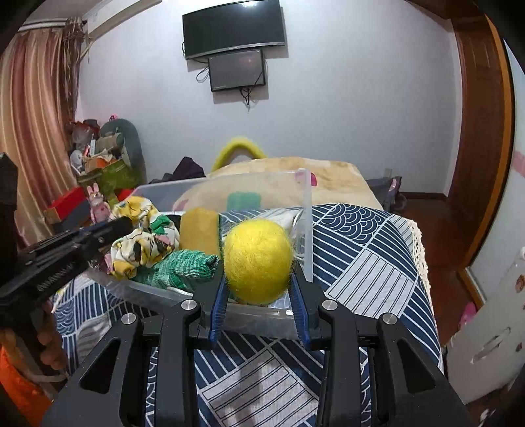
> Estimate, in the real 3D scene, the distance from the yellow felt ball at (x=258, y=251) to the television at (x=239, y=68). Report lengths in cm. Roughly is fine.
147
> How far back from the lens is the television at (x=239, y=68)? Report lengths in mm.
1119
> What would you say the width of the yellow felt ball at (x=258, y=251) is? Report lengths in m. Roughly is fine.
0.04
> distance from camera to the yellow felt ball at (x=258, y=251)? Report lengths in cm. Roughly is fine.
10
